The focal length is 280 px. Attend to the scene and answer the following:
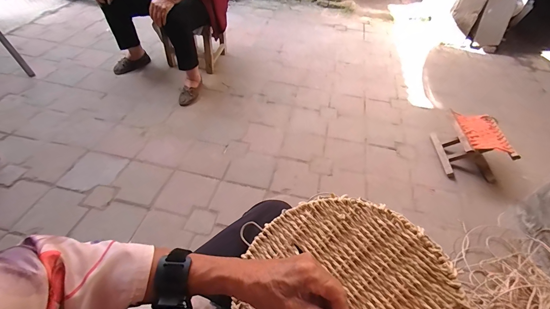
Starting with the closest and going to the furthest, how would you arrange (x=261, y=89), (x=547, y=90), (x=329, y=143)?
(x=329, y=143) → (x=261, y=89) → (x=547, y=90)

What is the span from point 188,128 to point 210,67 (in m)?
0.574

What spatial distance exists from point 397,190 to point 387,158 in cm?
16.7

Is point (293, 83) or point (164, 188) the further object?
point (293, 83)

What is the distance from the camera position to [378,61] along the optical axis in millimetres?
2111

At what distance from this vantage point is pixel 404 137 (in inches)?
58.81

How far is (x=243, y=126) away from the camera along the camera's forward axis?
4.742ft

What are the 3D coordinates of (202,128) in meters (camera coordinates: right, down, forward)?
(-0.369, -0.132, 1.419)

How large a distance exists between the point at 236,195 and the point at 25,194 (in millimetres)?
829

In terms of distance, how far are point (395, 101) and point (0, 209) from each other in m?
2.010

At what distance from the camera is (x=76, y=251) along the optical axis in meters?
0.313

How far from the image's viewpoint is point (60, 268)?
0.287m

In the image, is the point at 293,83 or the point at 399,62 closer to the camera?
the point at 293,83

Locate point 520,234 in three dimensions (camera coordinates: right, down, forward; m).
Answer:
(1.012, 0.328, 1.155)

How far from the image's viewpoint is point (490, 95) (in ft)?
6.319

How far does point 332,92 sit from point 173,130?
0.966 metres

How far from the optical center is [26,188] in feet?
3.700

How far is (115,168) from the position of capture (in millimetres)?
1206

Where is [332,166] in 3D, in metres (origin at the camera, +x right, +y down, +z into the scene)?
(0.264, 0.054, 1.292)

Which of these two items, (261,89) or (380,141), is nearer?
(380,141)

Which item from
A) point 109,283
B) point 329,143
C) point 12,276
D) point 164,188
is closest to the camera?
point 12,276

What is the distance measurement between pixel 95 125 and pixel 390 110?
5.414 ft

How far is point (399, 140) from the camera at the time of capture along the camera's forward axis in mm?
1473
